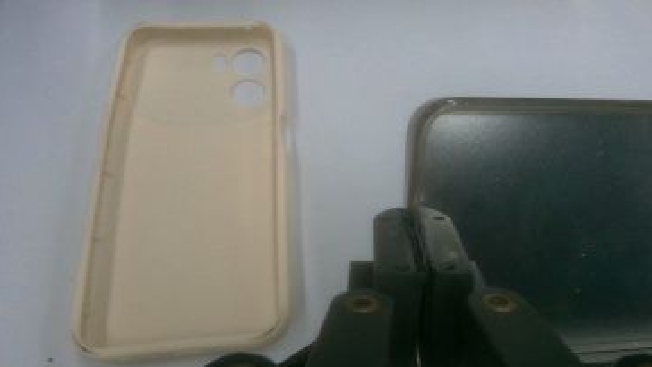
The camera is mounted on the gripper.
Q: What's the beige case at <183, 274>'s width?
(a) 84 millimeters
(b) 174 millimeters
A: a
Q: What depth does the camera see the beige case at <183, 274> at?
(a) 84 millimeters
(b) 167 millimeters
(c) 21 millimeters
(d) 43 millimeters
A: b
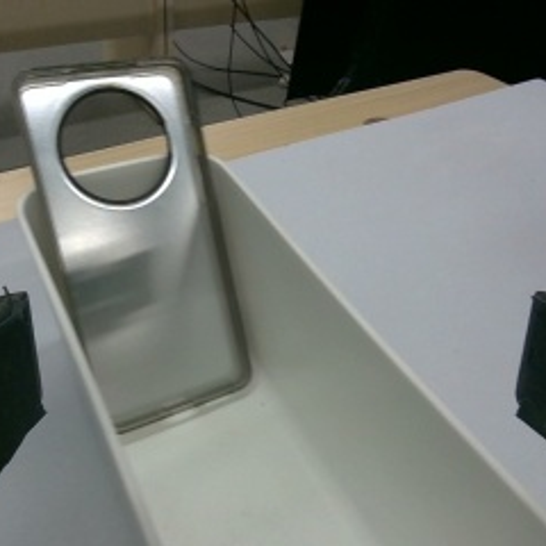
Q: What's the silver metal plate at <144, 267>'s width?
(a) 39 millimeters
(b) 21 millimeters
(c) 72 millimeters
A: c
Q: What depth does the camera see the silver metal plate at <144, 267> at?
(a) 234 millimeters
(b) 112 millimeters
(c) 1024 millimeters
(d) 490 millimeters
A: a
